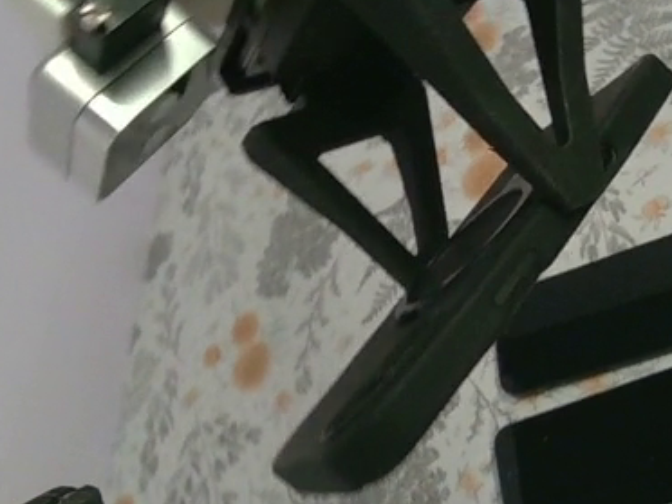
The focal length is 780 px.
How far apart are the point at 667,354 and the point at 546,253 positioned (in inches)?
10.77

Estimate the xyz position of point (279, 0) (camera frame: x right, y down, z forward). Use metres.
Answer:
(-0.014, -0.067, 0.213)

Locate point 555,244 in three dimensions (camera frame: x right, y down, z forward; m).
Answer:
(0.053, -0.002, 0.185)

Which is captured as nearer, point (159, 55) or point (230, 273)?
point (159, 55)

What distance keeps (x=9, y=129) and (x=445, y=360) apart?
67.9cm

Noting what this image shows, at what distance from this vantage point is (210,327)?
2.300ft

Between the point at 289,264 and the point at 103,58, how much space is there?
495 mm

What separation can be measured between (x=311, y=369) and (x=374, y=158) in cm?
18.8

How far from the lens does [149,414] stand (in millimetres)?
698

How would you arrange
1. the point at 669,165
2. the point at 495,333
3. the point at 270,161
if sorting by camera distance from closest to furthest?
the point at 495,333, the point at 270,161, the point at 669,165

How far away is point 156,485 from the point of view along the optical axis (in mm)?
648

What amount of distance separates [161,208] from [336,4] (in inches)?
26.38

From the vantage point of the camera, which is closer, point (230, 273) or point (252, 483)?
point (252, 483)

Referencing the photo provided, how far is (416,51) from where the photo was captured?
0.597 feet

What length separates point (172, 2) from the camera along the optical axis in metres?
0.195

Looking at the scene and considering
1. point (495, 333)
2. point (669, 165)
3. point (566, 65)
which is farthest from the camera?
point (669, 165)

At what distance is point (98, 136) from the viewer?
187 millimetres

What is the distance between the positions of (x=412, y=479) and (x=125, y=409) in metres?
0.330

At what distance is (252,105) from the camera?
840mm

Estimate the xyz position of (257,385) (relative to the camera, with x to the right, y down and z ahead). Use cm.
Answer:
(-5.9, 10.4, 62.6)

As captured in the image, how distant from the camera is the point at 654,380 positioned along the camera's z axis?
0.405 meters

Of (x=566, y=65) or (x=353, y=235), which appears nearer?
(x=566, y=65)

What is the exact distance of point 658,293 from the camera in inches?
16.93
